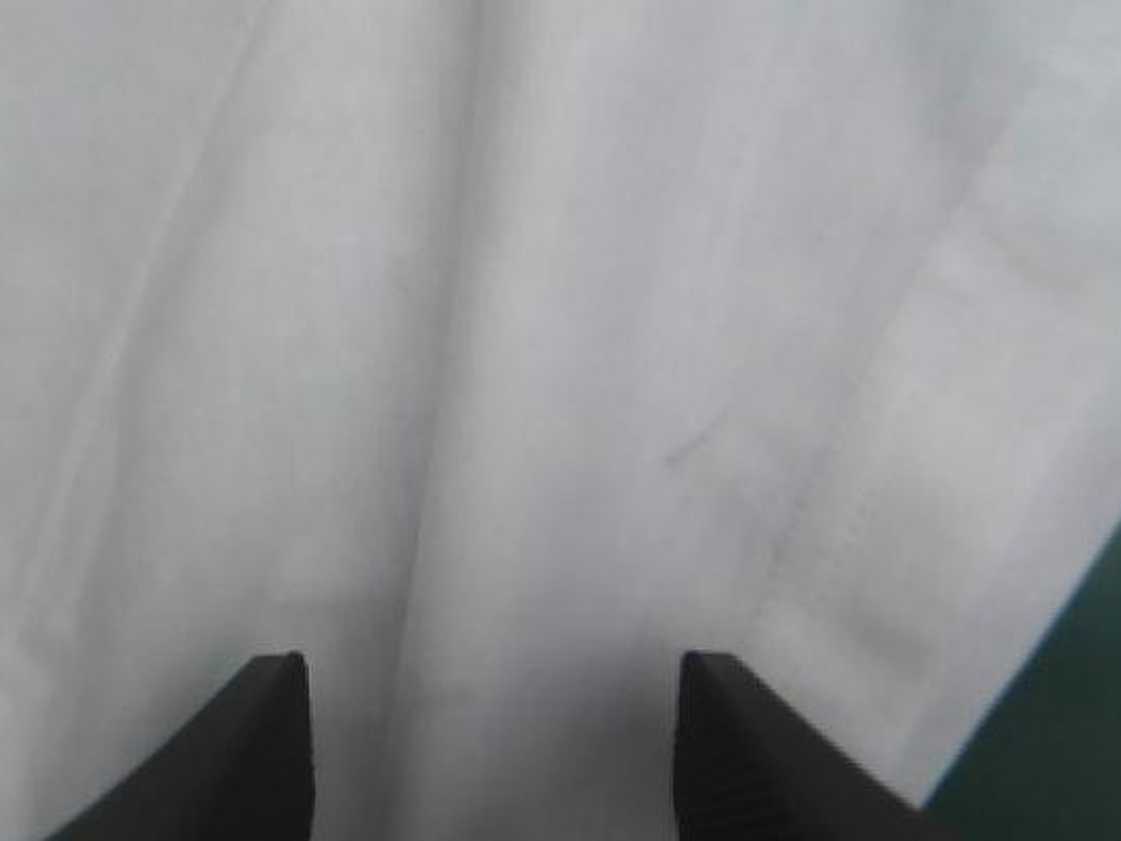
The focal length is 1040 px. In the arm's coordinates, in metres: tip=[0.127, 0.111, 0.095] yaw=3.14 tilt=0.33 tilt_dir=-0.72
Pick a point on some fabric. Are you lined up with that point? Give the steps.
Fabric: pixel (491, 356)
Spot straight below the gripper: (501, 700)
Offset right in the image: about -0.003 m
Offset up in the image: about 0.043 m
Image right, in the arm's axes = (cos(yaw), sin(yaw)) = (cos(3.14), sin(3.14)) = (-1.000, 0.002)
Image up, in the arm's axes = (-sin(yaw), cos(yaw)) = (-0.002, -1.000)
Move = offset right * image right + offset up * image up = -0.003 * (-1.000, 0.002) + 0.043 * (-0.002, -1.000) = (0.003, -0.043) m
New position = tip + move = (0.127, 0.111) + (0.003, -0.043) = (0.130, 0.068) m
Length of the move = sqrt(0.003^2 + (-0.043)^2) = 0.043 m
Lined up (within 0.02 m)? 0.043 >= 0.02, so no
